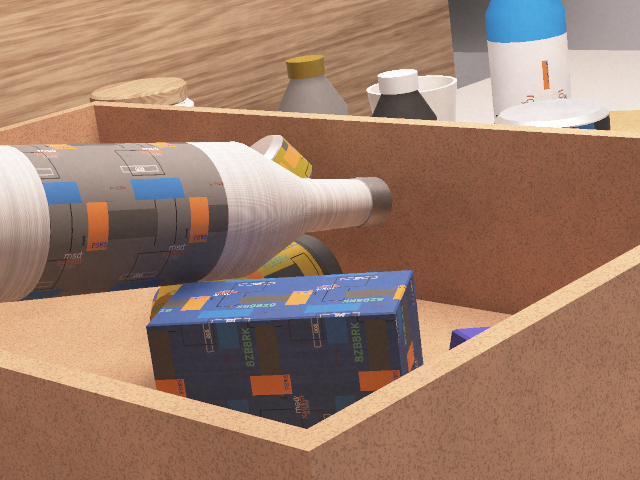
farther from camera (the spot at pixel (x=611, y=468) vs the bottle at (x=158, y=214)): The bottle at (x=158, y=214)
camera-nearest of the spot at pixel (x=435, y=65) and the box at (x=287, y=342): The box at (x=287, y=342)
the spot at pixel (x=312, y=82) camera distance: 1123 mm
the spot at pixel (x=552, y=43) range from camera: 1156 mm
